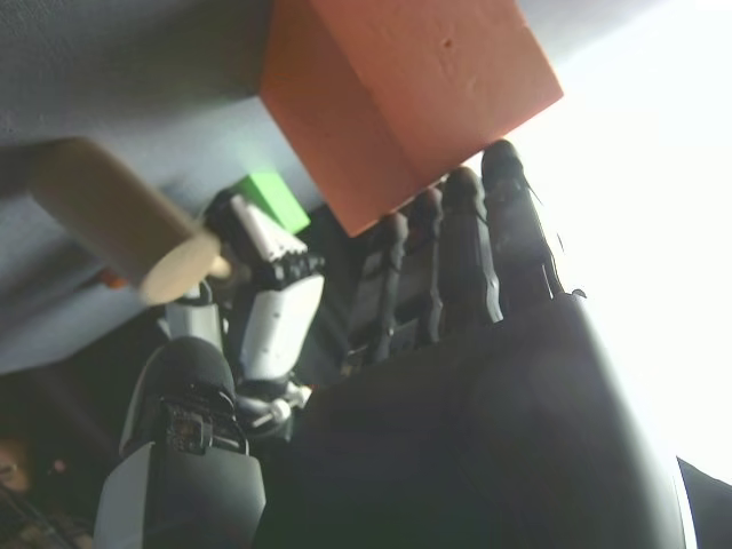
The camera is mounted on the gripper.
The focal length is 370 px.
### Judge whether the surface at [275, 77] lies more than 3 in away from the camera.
yes

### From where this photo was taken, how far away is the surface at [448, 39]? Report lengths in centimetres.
Somewhere near 17 cm.

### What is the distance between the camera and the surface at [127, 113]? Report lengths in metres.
0.17 m from the camera.

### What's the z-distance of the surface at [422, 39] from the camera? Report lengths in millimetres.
163 mm.

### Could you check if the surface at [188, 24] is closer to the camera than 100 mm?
no

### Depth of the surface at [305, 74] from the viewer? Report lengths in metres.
Around 0.18 m.

